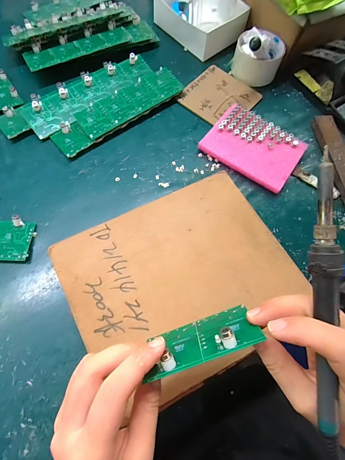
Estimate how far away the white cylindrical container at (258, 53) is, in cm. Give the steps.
Edges: (269, 31), (246, 84)
Real size ≈ 10.0 cm
Size in the image = √((269 − 246)² + (84 − 31)²) = 58 px
Focal length ≈ 270 px
Depth = focal length × real size ÷ size in the image = 270 × 10.0 ÷ 58 = 46.6 cm
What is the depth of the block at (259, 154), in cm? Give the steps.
Edges: (214, 124), (293, 170)
Real size ≈ 14.1 cm
Size in the image = √((293 − 214)² + (170 − 124)²) = 91 px
Depth = focal length × real size ÷ size in the image = 270 × 14.1 ÷ 91 = 41.8 cm
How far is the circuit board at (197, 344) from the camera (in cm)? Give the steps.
Edges: (143, 379), (265, 335)
Real size ≈ 10.0 cm
Size in the image = √((265 − 143)² + (379 − 335)²) = 130 px
Depth = focal length × real size ÷ size in the image = 270 × 10.0 ÷ 130 = 20.8 cm
